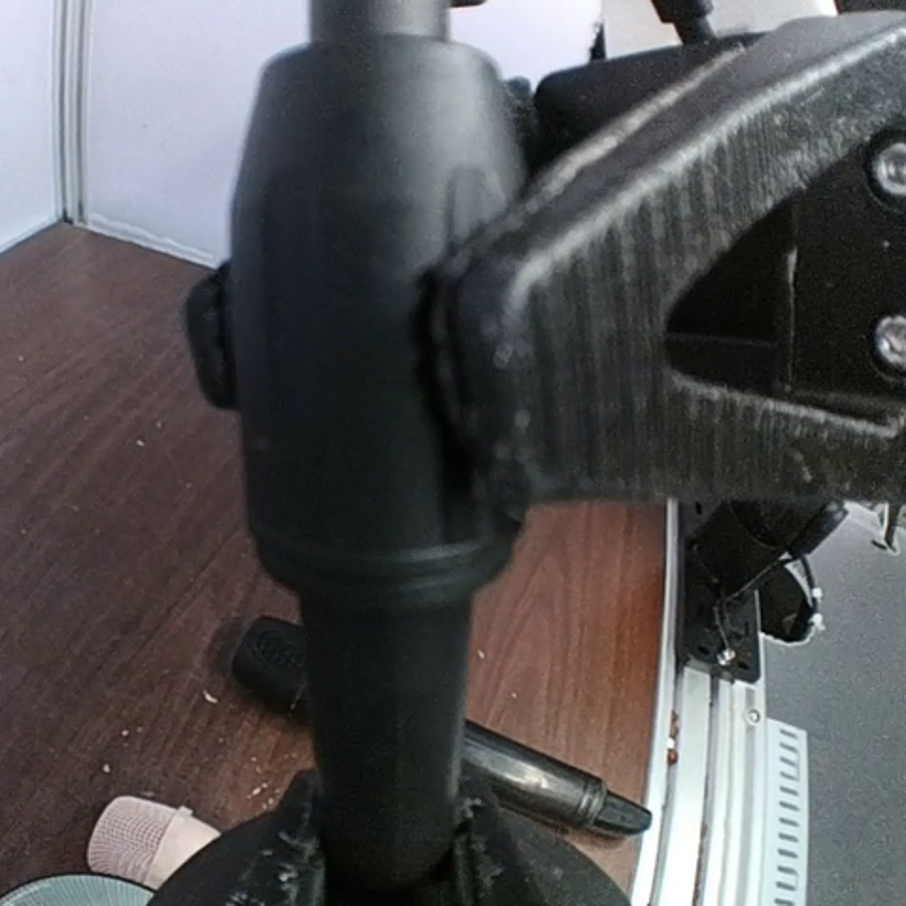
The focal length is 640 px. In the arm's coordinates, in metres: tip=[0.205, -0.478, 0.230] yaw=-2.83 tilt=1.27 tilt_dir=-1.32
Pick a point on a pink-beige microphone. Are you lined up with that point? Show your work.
Pink-beige microphone: at (144, 840)
Where the gripper would land if lowered vertically: (387, 801)
Error right in the image: about -0.068 m
Error up in the image: about 0.025 m, after correcting for the viewing angle (in raw pixels, the point is below the landing spot)
Image right, in the arm's axes = (cos(yaw), sin(yaw)) = (cos(-2.83), sin(-2.83)) = (-0.952, -0.307)
Image up, in the arm's axes = (-sin(yaw), cos(yaw)) = (0.307, -0.952)
Move = error right * image right + error up * image up = -0.068 * (-0.952, -0.307) + 0.025 * (0.307, -0.952) = (0.072, -0.003) m
Target = tip + move = (0.205, -0.478) + (0.072, -0.003) = (0.277, -0.481) m
Length of the move = sqrt(0.072^2 + (-0.003)^2) = 0.072 m
Lined up (within 0.02 m)? 0.072 >= 0.02, so no
